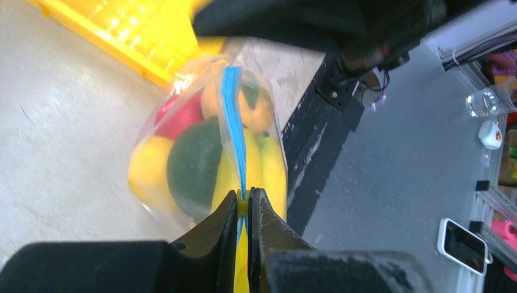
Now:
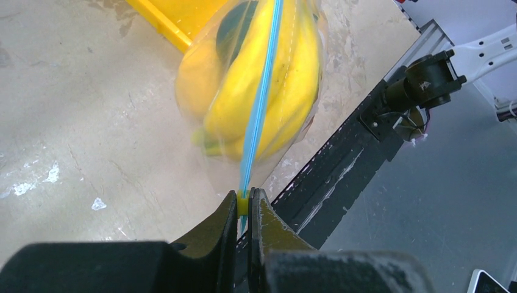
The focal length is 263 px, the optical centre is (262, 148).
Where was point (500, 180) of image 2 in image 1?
[452, 129]
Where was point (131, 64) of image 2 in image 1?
[15, 66]
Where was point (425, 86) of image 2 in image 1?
[383, 47]
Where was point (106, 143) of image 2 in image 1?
[3, 182]
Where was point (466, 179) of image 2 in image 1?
[425, 135]
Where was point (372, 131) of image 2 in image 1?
[333, 102]
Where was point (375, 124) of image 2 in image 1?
[334, 94]
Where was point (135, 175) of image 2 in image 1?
[58, 214]
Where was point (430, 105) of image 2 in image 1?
[389, 67]
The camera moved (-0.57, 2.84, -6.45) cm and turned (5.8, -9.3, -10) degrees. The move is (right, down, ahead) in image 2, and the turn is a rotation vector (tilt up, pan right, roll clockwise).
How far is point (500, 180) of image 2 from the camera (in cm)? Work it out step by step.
In image 1: (452, 129)
Lens distortion: small
With the camera's turn undone = (452, 129) rotated by (-5.8, 9.3, 10) degrees = (525, 197)
Parallax in x = 525 - 500 = 25 px
Pixels from centre = 525 - 262 = 263 px
Depth = (focal length * move right - pixels from centre * move ahead) / parallax = (263 * (-0.57) - 263 * (-6.45)) / 25 = (-149.91 - (-1696.35)) / 25 = 1546.44 / 25 = 61.9 cm
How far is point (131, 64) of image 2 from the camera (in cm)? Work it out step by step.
In image 1: (15, 66)
Lens distortion: small
With the camera's turn undone = (15, 66) rotated by (-5.8, 9.3, 10) degrees = (103, 70)
Parallax in x = 103 - 131 = -28 px
Pixels from centre = 103 - 262 = -159 px
Depth = (focal length * move right - pixels from centre * move ahead) / parallax = (263 * (-0.57) - (-159) * (-6.45)) / (-28) = (-149.91 - 1025.55) / (-28) = -1175.46 / (-28) = 42.0 cm
